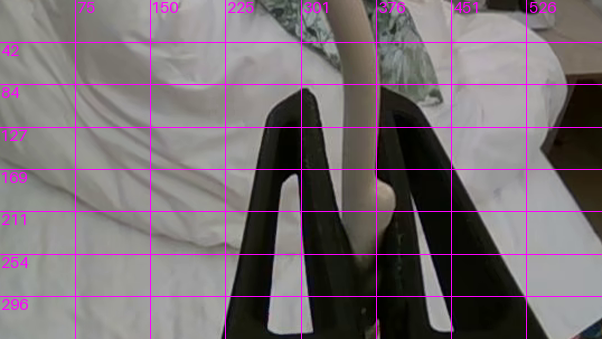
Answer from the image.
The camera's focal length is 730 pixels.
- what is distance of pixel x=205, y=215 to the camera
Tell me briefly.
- Approximately 44.0 inches.
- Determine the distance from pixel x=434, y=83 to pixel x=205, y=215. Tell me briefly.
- Straight line: 16.4 inches.
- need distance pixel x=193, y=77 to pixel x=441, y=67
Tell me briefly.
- About 16.4 inches.
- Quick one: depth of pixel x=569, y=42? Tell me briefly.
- It's about 75.7 inches away.
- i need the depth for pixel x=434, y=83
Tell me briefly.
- It's about 45.4 inches away.
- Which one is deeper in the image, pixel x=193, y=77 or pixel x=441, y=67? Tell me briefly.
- pixel x=441, y=67
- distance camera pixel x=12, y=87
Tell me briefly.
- About 45.9 inches.
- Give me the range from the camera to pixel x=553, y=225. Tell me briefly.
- 49.3 inches.
